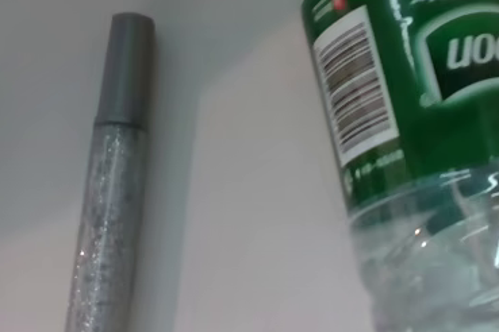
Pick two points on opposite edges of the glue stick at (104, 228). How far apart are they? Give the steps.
True size: about 1.5 cm
Endpoints: (80, 225), (140, 233)
Size in pixels = sqrt((140 - 80)^2 + (233 - 225)^2) = 61 px
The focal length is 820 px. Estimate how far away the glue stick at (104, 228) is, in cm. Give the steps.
Distance from the camera = focal length * true size / size in pixels = 820 * 1.5 / 61 = 20.2 cm
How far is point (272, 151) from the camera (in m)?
0.23
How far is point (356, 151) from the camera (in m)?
0.18
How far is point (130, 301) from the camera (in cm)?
21.1
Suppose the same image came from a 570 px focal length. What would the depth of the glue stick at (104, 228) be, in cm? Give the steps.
Distance from the camera = focal length * true size / size in pixels = 570 * 1.5 / 61 = 14.0 cm
